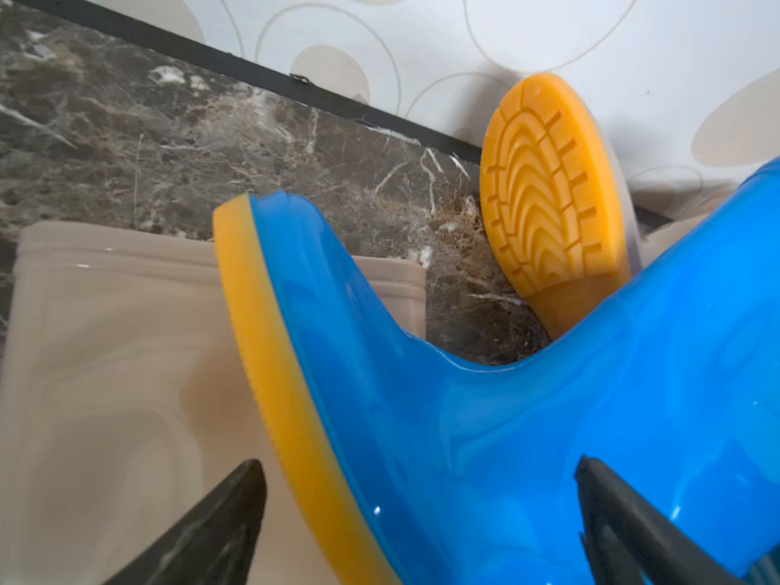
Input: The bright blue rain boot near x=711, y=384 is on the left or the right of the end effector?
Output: Hmm, right.
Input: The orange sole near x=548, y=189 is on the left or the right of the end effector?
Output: Hmm, right.
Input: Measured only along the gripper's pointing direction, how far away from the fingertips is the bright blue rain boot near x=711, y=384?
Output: Around 5 cm forward.
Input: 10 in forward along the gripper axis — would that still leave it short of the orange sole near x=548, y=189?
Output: No.
